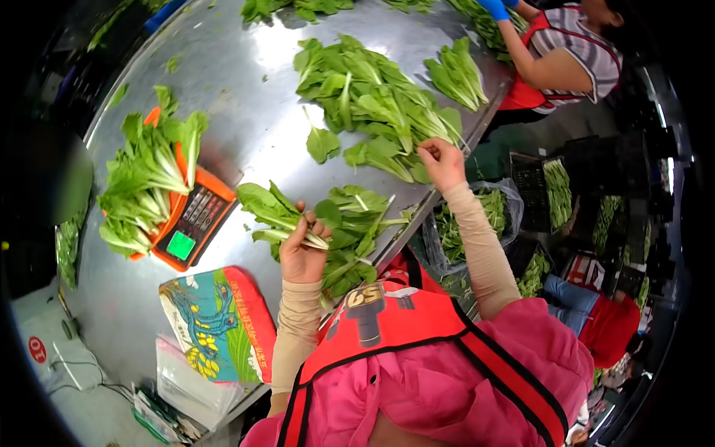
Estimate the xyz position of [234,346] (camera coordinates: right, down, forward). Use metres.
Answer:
(-0.289, 0.322, 0.466)

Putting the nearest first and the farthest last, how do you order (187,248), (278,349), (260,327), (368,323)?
1. (368,323)
2. (278,349)
3. (187,248)
4. (260,327)

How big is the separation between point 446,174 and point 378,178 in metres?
0.177

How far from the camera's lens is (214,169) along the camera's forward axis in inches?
18.03

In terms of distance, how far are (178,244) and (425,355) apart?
0.501 meters

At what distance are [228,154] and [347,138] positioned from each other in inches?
10.88

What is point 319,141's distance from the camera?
46.0 centimetres

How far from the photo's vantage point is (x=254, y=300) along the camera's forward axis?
18.28 inches

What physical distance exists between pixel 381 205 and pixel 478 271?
9.48 inches

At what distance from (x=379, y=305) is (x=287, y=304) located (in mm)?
143

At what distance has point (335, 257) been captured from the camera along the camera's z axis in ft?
1.484

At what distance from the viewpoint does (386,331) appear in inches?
9.26

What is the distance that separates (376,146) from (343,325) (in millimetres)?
346

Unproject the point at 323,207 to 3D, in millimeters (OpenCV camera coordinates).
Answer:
(-51, -25, 478)

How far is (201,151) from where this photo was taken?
44.7 cm

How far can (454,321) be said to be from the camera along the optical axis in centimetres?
23.2

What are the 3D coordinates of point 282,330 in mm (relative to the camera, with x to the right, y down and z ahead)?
(-104, 174, 323)

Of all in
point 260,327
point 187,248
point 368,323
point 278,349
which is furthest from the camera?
point 260,327

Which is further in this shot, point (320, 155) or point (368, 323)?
point (320, 155)

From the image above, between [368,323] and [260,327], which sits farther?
[260,327]

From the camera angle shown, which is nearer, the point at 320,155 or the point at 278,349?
the point at 278,349

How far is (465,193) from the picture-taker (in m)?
0.346

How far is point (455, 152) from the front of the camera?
35.0cm
